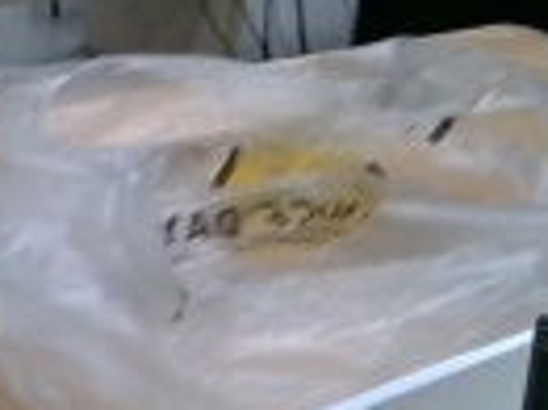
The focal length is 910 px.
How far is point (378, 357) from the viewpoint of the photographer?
23.9 centimetres

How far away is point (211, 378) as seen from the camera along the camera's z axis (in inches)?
8.91

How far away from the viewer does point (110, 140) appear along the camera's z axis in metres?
0.394

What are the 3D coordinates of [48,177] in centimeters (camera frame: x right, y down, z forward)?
(-7.2, -0.9, 28.5)

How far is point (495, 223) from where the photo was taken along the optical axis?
270mm

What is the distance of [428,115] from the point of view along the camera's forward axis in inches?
16.98

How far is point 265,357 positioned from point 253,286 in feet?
0.084

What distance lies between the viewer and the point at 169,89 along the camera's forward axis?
0.396 meters

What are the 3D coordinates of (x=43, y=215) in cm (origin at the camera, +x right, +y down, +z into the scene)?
(-7.2, 0.3, 27.8)

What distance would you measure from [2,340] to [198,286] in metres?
0.062

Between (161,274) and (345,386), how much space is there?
72 mm

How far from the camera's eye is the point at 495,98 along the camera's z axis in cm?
42.8

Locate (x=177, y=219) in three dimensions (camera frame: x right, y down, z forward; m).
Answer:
(-0.042, 0.006, 0.389)

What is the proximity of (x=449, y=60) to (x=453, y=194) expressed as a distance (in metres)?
0.059

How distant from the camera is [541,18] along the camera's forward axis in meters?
1.777

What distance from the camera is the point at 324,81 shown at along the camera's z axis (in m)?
0.425
